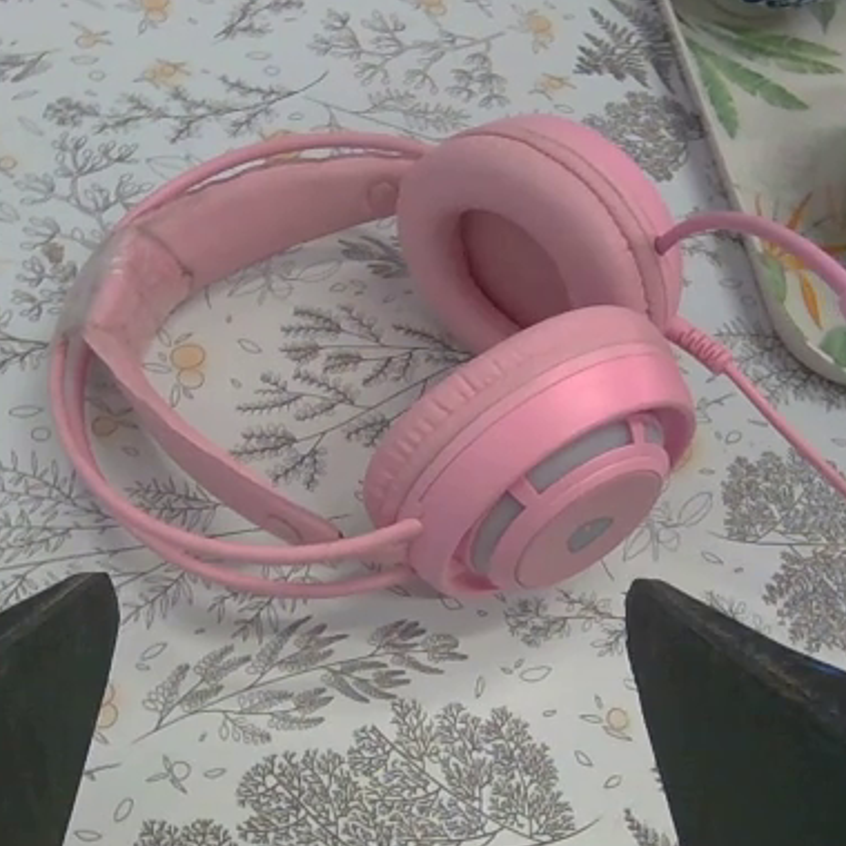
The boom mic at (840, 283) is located 14.9 centimetres from the end effector's fingertips.
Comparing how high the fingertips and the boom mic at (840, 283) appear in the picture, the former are lower.
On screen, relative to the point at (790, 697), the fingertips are higher.
